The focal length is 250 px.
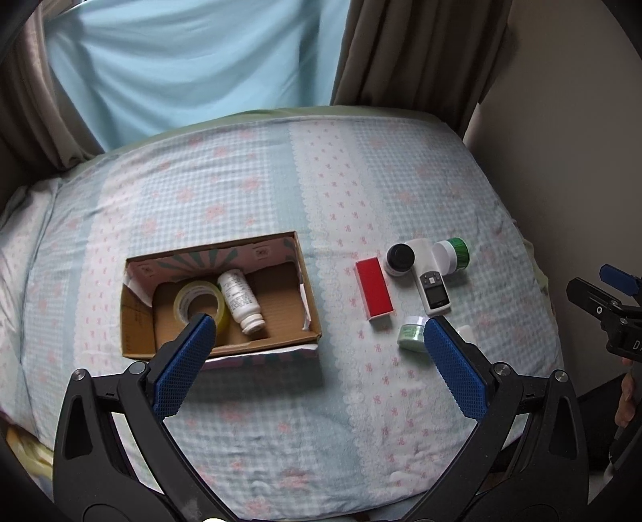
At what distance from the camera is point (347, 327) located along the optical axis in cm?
41.9

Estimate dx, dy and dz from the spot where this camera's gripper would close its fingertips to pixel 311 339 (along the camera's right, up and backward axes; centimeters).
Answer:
(-1.2, -9.0, -18.0)

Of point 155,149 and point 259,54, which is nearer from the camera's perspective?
point 155,149

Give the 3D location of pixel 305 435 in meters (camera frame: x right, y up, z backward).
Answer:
(-0.026, -0.306, -0.312)

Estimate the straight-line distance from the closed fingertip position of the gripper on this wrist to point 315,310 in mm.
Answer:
204

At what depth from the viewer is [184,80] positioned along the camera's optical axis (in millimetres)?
698

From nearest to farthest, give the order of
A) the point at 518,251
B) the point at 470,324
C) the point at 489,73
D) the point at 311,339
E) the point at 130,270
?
the point at 311,339 < the point at 130,270 < the point at 470,324 < the point at 518,251 < the point at 489,73

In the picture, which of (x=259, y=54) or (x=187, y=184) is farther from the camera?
(x=259, y=54)

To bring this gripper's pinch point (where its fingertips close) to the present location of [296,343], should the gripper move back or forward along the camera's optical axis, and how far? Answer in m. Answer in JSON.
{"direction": "forward", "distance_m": 0.181}

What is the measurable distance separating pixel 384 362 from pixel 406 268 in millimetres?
174

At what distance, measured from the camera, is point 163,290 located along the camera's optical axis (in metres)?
0.409

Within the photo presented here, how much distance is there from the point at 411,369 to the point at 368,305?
0.477 ft

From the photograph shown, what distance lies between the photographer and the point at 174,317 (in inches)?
15.38

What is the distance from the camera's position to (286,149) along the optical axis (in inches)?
24.46

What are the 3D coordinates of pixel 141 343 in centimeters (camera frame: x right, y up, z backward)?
(-30.7, -16.8, -31.5)

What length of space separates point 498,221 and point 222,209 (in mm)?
698

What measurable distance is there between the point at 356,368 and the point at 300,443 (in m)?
0.165

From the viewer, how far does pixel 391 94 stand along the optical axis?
0.779 m

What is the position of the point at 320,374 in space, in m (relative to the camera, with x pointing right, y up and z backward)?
(-0.001, -0.215, -0.370)

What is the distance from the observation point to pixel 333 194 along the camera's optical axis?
0.552 meters

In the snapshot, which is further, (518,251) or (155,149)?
(155,149)

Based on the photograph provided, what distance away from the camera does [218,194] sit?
1.756ft

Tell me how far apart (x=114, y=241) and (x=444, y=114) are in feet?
3.983

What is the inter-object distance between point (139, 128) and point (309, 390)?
1185 millimetres

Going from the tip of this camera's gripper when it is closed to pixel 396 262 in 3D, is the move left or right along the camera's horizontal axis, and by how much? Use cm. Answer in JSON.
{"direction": "right", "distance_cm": 13.7}

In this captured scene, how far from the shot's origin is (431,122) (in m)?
0.748

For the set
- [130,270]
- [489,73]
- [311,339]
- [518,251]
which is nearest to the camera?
[311,339]
